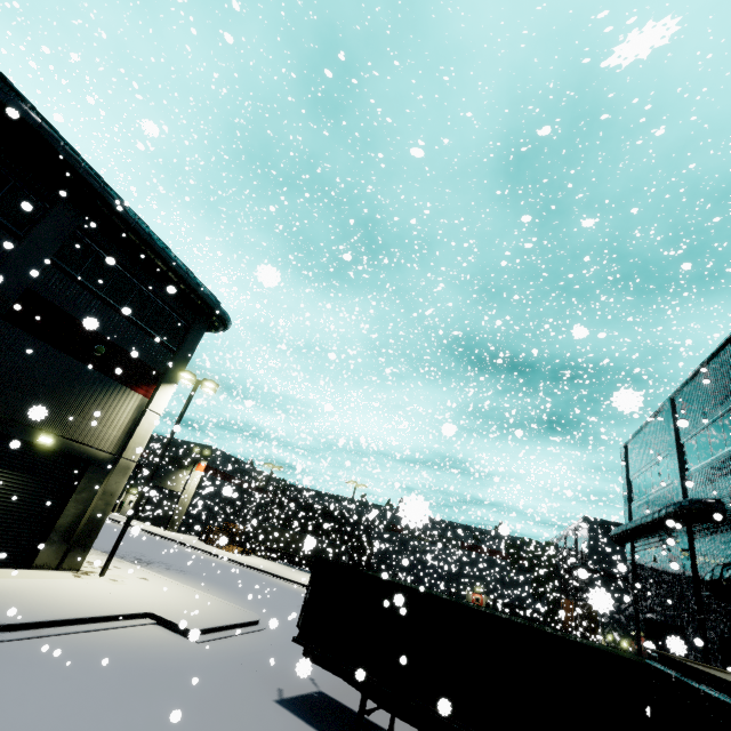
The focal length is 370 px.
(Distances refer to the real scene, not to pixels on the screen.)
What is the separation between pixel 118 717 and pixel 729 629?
19.6 m

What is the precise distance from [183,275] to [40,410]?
18.2 m

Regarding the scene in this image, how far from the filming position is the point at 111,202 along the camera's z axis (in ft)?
49.2

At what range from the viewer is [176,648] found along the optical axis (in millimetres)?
11656

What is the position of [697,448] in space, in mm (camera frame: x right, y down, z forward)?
(15404, 3844, 16969)

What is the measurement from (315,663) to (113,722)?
4925 millimetres

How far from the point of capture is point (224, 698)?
9398 mm

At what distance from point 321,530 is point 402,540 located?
14250 millimetres

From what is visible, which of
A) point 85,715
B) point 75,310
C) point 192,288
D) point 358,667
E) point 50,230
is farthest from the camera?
point 192,288

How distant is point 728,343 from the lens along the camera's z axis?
49.1 ft

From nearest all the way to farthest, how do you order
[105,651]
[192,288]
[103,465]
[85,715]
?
[85,715]
[105,651]
[103,465]
[192,288]

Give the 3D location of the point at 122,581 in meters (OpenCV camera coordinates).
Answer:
(-10.89, 9.72, 16.41)

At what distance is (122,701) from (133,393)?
13.1 metres

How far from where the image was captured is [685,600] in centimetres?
1658

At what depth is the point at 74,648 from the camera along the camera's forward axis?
32.2 feet

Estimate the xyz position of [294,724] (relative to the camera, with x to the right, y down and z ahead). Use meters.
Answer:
(-1.77, 8.92, 9.08)

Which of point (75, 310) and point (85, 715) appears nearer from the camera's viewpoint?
point (85, 715)

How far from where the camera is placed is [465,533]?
182 ft

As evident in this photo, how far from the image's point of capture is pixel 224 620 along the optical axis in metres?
14.9

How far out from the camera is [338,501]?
6300 centimetres

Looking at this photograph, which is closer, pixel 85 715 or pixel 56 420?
pixel 85 715

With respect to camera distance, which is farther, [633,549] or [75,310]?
[633,549]

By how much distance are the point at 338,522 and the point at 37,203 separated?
47.0 m
